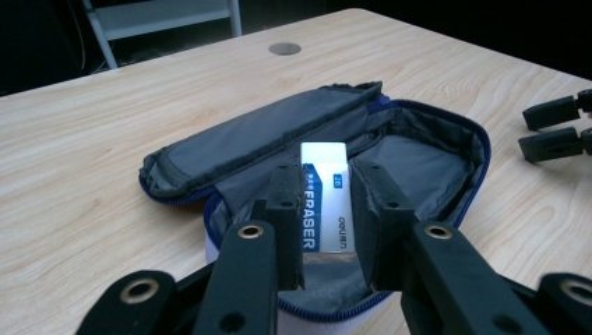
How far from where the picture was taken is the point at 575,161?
0.907ft

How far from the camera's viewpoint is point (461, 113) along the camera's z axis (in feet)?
1.09

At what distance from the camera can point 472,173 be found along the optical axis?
0.22m

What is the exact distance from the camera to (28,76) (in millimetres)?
1058

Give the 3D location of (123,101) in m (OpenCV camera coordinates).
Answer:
(-0.196, -0.076, 0.345)

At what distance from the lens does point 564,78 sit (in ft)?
1.30

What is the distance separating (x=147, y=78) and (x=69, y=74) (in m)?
1.08

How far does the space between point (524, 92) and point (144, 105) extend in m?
0.45

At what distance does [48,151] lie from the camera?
278 millimetres

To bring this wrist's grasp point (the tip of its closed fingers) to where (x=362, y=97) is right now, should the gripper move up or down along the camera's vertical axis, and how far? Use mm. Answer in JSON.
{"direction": "up", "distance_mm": 66}

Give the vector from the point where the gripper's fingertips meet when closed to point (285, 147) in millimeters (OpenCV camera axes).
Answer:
(-18, -22, 116)

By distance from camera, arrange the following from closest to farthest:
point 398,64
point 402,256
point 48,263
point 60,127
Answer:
point 402,256 → point 48,263 → point 60,127 → point 398,64

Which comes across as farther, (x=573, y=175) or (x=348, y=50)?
(x=348, y=50)

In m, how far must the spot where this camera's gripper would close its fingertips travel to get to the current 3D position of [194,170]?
0.13

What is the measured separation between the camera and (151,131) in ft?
0.99

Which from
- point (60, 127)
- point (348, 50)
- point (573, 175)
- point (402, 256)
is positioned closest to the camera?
point (402, 256)

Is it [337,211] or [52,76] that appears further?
[52,76]

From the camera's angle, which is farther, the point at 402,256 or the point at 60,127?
the point at 60,127

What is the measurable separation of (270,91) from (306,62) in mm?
96

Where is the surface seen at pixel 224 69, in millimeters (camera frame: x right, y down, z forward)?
(-95, -132, 407)

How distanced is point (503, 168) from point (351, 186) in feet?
0.78

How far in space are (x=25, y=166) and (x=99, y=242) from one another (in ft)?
0.41

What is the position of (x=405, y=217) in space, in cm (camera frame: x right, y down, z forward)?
(2.7, 1.2, 7.4)

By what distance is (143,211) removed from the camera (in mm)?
230

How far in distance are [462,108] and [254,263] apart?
355 mm

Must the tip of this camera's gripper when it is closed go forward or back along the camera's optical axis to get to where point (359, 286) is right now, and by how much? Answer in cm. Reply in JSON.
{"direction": "forward", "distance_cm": 5.7}

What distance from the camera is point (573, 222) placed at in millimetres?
226
